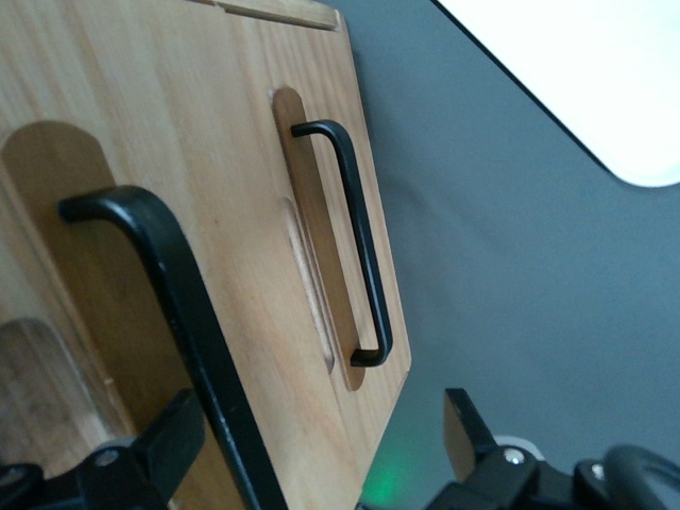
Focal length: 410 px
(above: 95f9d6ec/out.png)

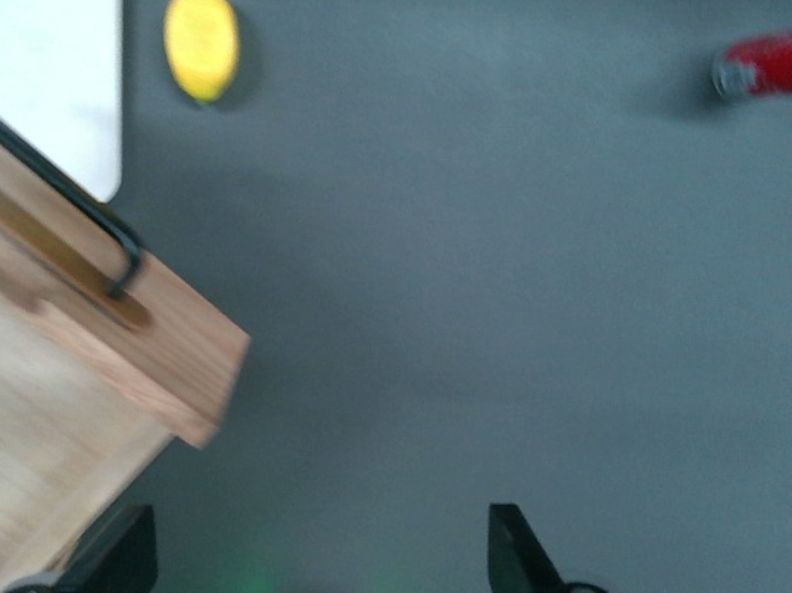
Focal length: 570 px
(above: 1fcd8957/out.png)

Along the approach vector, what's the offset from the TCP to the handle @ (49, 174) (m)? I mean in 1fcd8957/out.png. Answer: 0.108 m
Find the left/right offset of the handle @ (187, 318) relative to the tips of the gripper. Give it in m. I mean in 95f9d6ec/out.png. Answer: 0.034 m to the left
